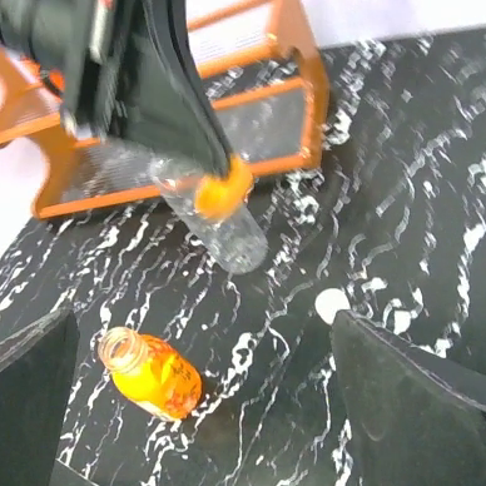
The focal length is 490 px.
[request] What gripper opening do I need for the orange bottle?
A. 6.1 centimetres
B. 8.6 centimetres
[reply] A
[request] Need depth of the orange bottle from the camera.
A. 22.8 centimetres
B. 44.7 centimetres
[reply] B
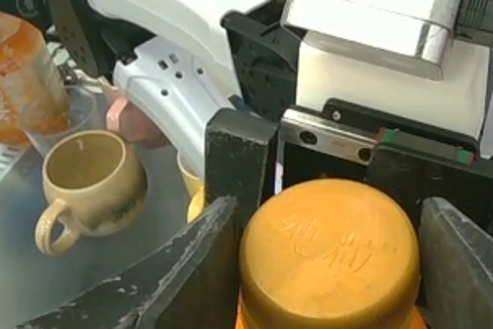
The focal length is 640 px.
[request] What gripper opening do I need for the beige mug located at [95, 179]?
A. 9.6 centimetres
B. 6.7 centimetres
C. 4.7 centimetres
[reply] A
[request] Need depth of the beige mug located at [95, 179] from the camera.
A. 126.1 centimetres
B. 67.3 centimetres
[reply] B
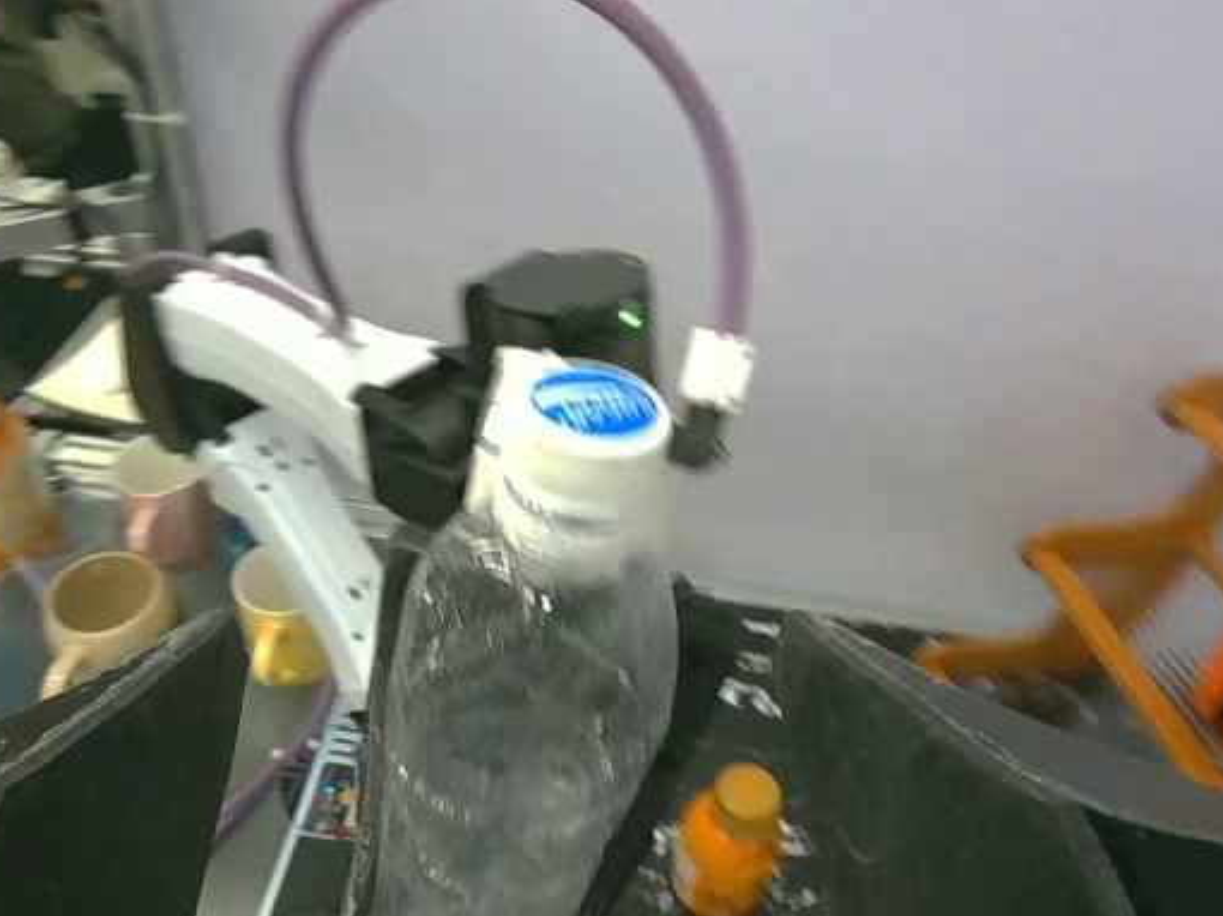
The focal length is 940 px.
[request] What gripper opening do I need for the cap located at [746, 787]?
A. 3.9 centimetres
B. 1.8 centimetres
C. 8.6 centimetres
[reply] A
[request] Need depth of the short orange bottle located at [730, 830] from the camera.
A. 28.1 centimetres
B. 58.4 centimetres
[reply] B
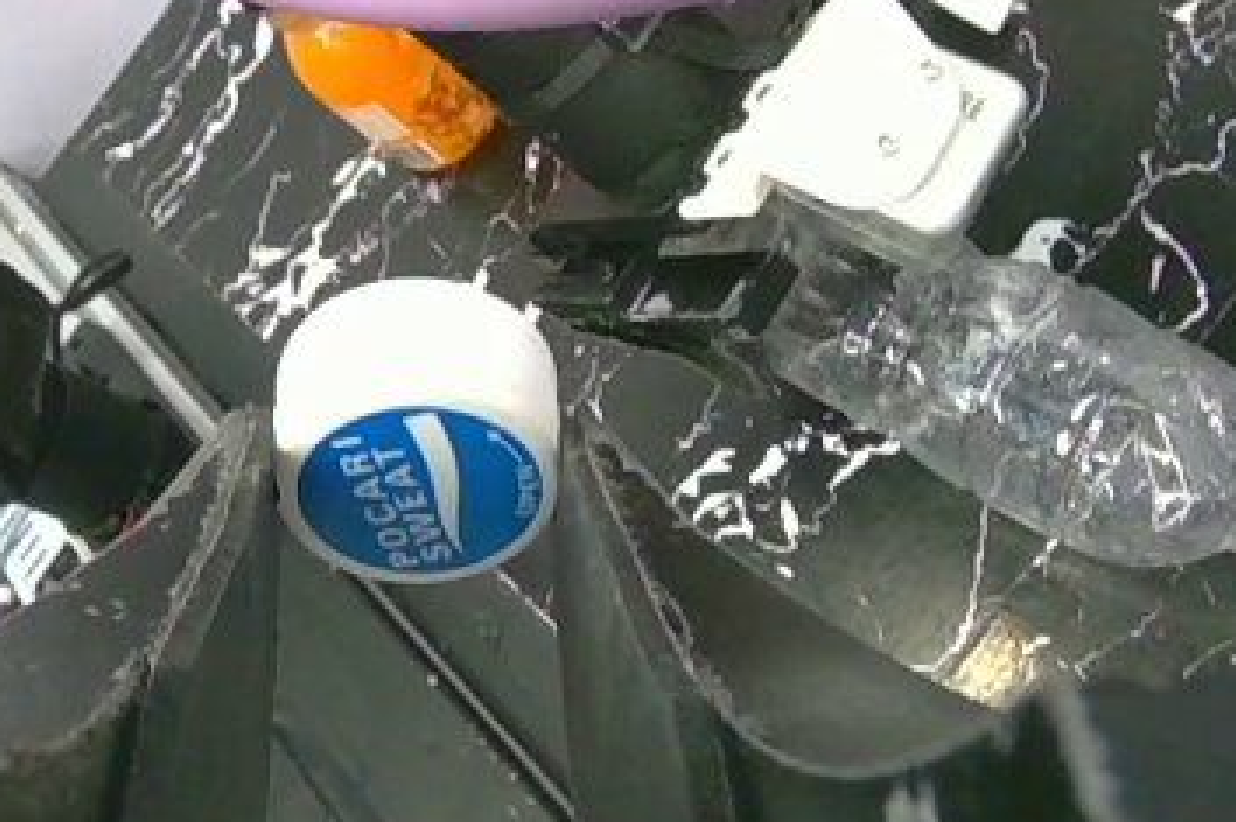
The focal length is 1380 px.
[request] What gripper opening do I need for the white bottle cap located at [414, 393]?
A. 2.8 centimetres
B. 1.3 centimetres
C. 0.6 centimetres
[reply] A
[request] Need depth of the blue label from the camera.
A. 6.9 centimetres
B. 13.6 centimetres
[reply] B
